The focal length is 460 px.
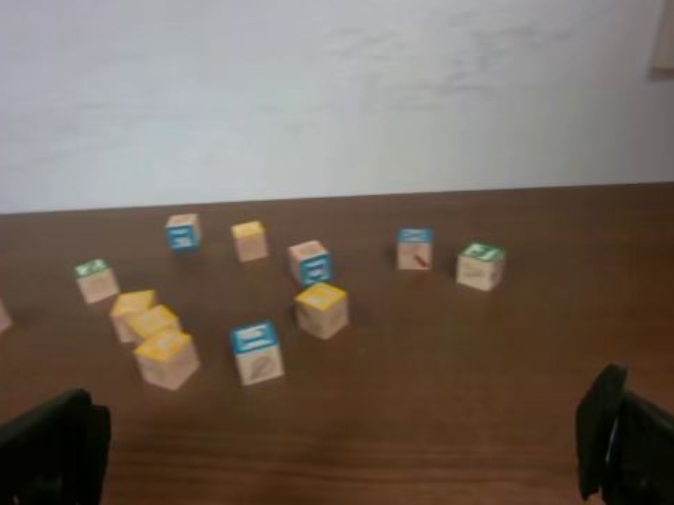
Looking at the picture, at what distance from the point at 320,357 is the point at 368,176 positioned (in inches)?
12.78

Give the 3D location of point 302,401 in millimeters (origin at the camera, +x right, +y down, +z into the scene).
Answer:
(-24, 105, 319)

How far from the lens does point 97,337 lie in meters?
0.394

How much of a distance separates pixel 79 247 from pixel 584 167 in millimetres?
651

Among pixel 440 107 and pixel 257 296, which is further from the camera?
pixel 440 107

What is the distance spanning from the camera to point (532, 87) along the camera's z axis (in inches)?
21.75

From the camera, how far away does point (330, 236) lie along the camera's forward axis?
53.0 cm

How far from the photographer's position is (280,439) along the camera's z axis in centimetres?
29.2

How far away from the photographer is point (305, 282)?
0.439 metres

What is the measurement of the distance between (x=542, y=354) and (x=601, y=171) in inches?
14.38

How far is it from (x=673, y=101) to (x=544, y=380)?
17.26 inches

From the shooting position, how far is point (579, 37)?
20.59 inches

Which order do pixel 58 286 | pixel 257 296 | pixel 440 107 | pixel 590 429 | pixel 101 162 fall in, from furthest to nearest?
pixel 101 162
pixel 440 107
pixel 58 286
pixel 257 296
pixel 590 429

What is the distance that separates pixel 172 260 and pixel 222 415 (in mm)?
247

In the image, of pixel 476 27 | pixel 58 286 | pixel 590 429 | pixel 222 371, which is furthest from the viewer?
pixel 476 27

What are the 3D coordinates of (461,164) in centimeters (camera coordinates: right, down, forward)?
(16.2, -11.5, 60.4)

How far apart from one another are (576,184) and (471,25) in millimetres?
251

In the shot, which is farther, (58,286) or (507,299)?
(58,286)

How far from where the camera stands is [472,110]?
568 millimetres

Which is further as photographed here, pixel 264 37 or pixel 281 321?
pixel 264 37

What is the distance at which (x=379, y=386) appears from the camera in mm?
327

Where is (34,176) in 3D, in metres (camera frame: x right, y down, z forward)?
(-0.436, -0.110, 0.633)

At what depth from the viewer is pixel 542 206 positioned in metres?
0.564
